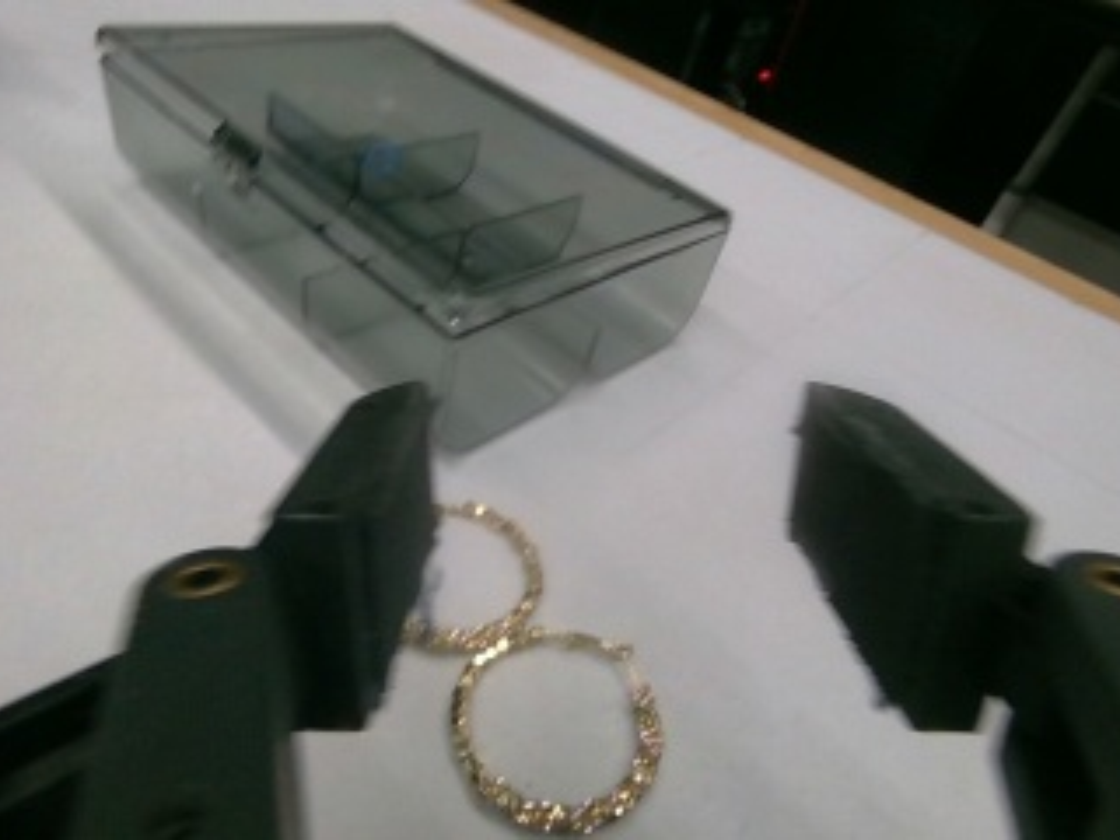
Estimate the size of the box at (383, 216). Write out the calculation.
Physical span ≈ 20.1 cm
Edges: (102, 61), (638, 356)
Apparent span = sqrt((638 - 102)^2 + (356 - 61)^2) = 612 px
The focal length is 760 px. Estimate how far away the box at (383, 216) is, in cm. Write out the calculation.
Depth = focal length * physical span / apparent span = 760 * 20.1 / 612 = 25.0 cm
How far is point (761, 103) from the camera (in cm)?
191.2
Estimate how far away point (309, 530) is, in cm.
6.9
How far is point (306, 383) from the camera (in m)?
0.221
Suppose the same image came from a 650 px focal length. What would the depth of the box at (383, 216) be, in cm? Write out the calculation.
Depth = focal length * physical span / apparent span = 650 * 20.1 / 612 = 21.3 cm
